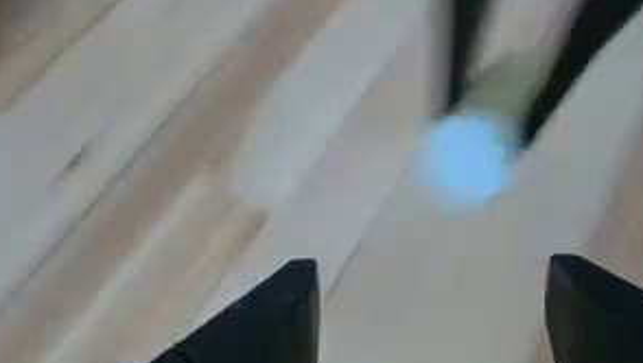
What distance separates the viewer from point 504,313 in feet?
1.060

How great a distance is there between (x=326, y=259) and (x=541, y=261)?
4.05 inches

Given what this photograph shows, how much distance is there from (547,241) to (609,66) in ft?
0.403

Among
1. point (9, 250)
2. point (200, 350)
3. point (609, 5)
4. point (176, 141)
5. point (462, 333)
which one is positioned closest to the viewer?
point (200, 350)

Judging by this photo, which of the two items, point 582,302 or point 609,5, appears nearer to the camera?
point 582,302

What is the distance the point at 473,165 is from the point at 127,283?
0.621 ft

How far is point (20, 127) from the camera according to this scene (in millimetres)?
380

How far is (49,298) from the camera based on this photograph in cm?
33.1

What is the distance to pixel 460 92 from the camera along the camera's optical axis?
229 mm

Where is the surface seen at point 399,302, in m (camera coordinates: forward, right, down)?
(0.327, 0.036, 0.056)

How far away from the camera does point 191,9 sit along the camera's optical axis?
421 millimetres

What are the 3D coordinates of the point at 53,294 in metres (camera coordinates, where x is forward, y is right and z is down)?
(0.332, -0.122, 0.051)

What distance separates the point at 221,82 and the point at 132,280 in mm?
121

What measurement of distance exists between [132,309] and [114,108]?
116mm

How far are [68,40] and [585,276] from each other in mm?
374

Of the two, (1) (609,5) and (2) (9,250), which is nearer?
(1) (609,5)

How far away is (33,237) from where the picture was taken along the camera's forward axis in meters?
0.348

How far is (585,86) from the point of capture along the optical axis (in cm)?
38.8

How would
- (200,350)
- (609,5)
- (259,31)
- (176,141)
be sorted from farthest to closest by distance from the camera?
(259,31) → (176,141) → (609,5) → (200,350)

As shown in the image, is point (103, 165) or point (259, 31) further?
point (259, 31)

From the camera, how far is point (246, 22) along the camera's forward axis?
41.5 cm

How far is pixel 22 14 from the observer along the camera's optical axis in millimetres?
421

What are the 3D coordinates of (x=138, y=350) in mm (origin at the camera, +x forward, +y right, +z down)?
(318, -80, 74)
